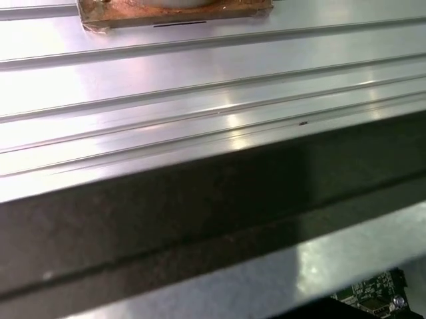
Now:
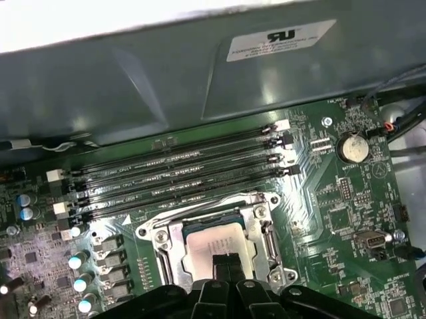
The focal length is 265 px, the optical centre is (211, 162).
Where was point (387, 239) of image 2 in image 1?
[391, 309]
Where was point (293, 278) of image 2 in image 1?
out of view
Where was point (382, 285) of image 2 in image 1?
out of view
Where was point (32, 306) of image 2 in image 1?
out of view
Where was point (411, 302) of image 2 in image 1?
out of view
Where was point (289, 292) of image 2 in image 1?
on the gripper
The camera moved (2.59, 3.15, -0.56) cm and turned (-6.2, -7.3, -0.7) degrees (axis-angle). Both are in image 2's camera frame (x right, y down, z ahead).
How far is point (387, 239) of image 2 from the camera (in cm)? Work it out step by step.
Match in image 1: (391, 309)
Lens distortion: small
Corrected for the turn = (391, 309) rotated by (6.2, 7.3, 0.7) degrees = (431, 288)
Parallax in y = 288 - 239 = 49 px
Pixels from centre = 288 - 162 = 126 px
Depth = (focal length * move down - pixels from centre * move ahead) / parallax = (265 * 3.15 - 126 * (-0.56)) / 49 = (834.75 - (-70.56)) / 49 = 905.31 / 49 = 18.5 cm
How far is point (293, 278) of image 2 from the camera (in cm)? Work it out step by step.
Match in image 1: out of view, so can't triangulate
Depth by eye ~ 18.8 cm
